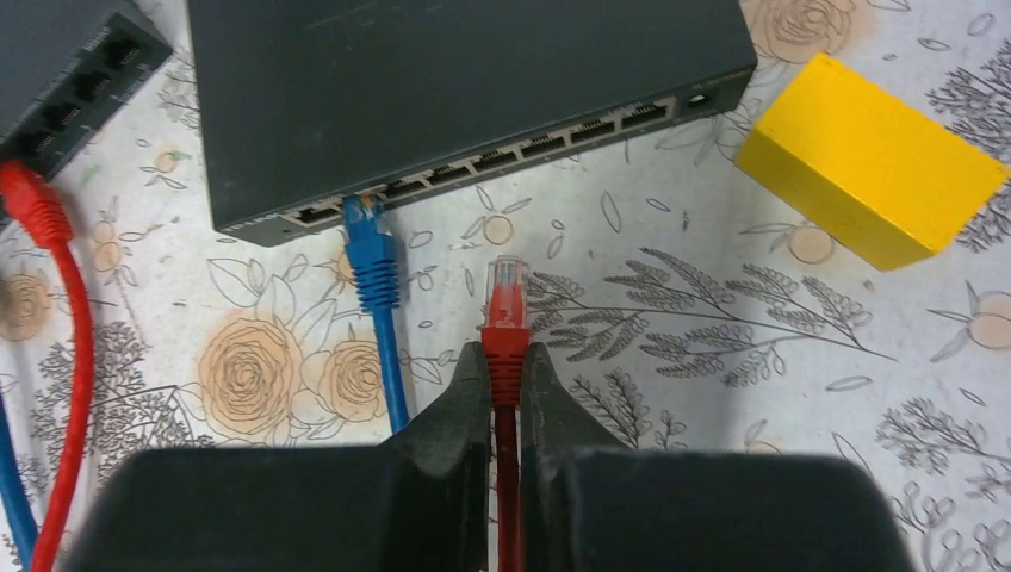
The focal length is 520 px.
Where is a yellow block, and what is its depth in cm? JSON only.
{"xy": [870, 161], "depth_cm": 11.9}
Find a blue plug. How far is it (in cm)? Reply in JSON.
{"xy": [364, 221], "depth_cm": 15.3}
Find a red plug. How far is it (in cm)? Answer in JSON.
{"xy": [507, 291], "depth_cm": 13.9}
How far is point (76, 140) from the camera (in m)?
0.197
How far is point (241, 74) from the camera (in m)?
0.157
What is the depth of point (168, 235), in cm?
18.7
